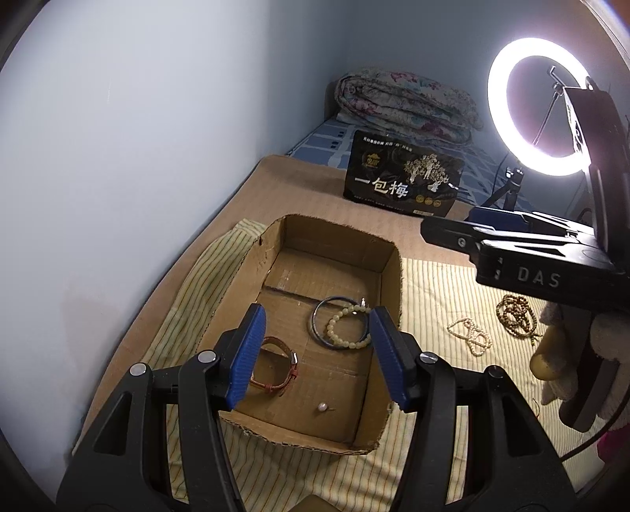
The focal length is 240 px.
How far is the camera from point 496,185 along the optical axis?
0.769 metres

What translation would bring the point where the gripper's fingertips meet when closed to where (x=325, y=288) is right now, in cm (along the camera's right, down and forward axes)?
(1.2, 1.6, 17.9)

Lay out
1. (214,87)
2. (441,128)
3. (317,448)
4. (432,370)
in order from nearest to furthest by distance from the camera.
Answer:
(432,370) < (317,448) < (214,87) < (441,128)

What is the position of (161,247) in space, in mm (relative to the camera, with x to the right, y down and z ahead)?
(-226, -2, 303)

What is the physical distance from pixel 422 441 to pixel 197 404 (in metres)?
0.064

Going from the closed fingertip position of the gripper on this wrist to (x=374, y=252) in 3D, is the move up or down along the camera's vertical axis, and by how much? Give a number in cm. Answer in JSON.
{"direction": "up", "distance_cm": 3.0}

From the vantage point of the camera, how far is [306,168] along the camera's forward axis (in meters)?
0.560

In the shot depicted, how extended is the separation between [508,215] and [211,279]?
0.337 m

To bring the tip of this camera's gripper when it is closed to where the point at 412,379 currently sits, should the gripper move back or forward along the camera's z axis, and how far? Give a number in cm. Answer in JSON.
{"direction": "back", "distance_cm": 5.9}

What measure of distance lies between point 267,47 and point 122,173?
40.3 cm

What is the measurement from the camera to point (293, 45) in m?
0.475

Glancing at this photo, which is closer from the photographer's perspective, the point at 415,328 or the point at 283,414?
the point at 283,414

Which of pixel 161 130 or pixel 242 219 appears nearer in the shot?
pixel 161 130

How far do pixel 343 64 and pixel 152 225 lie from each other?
1.258 meters

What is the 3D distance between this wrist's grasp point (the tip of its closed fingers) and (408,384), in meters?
0.070

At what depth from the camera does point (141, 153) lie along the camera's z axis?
22.0 centimetres

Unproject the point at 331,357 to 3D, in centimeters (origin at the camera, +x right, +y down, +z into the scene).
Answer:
(1.7, 11.8, 24.6)

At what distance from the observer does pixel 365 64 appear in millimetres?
1047

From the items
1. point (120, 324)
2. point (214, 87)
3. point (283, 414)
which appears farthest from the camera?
point (214, 87)

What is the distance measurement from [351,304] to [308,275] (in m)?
0.070

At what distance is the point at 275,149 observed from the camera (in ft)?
2.036

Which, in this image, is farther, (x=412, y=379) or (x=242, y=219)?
(x=242, y=219)

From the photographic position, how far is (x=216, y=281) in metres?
0.301

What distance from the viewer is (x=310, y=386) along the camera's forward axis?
8.66 inches

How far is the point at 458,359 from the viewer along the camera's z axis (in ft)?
0.820

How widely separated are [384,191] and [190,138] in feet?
1.182

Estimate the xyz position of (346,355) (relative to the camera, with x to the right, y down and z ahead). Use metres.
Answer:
(0.033, 0.117, 0.248)
